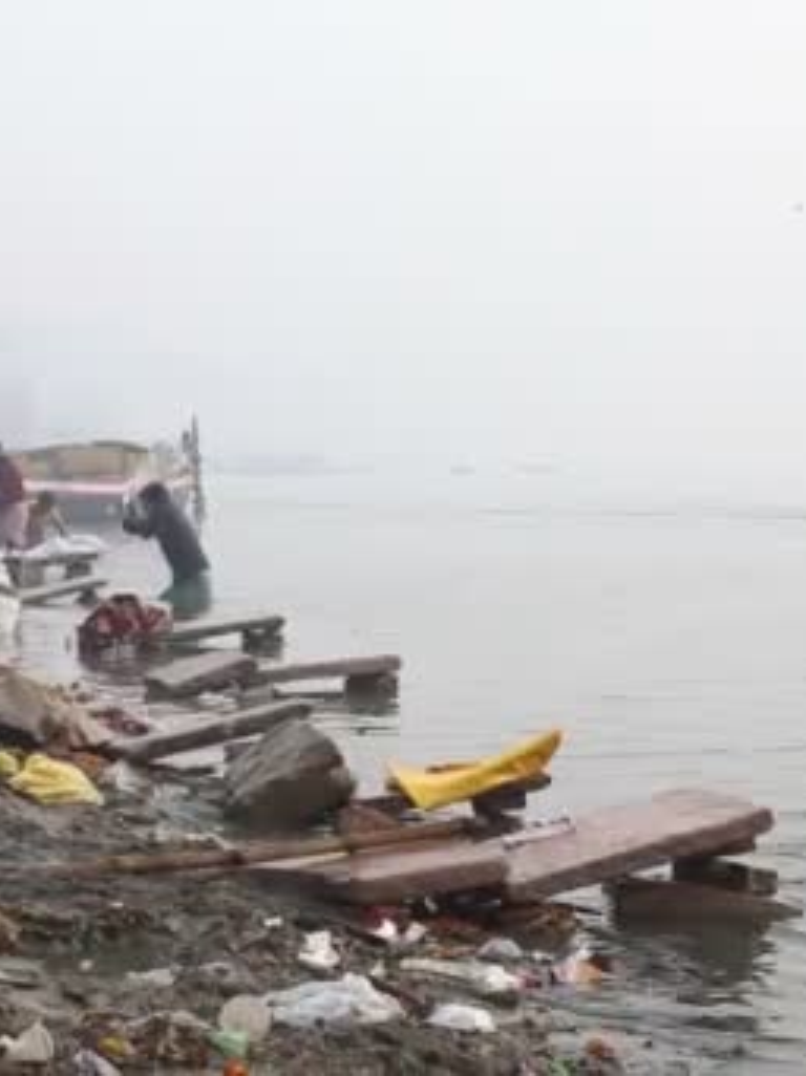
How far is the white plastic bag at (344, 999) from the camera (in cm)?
488.7
